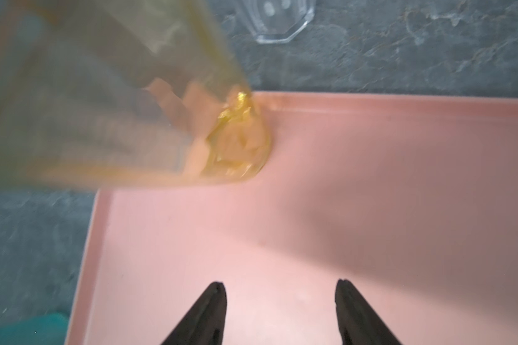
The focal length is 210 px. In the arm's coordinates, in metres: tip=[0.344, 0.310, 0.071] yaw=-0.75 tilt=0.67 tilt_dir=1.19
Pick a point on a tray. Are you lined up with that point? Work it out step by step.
Tray: pixel (375, 213)
Spot straight below the gripper: (299, 259)
Gap right in the picture ≈ 0.052 m
Gap up in the picture ≈ 0.031 m
Picture right, in the arm's axes = (cos(yaw), sin(yaw)) = (cos(-0.75), sin(-0.75)) = (0.732, -0.682)
Picture up, in the arm's axes = (-sin(yaw), cos(yaw)) = (0.682, 0.732)
Move = gap right × picture right + gap up × picture up = 0.052 × (0.732, -0.682) + 0.031 × (0.682, 0.732) = (0.059, -0.013) m
New position = tip + move = (0.344, 0.310) + (0.059, -0.013) = (0.403, 0.297) m
Length of the move = √(0.059² + (-0.013)²) = 0.060 m
Lined up (within 0.02 m)? 0.060 ≥ 0.02, so no
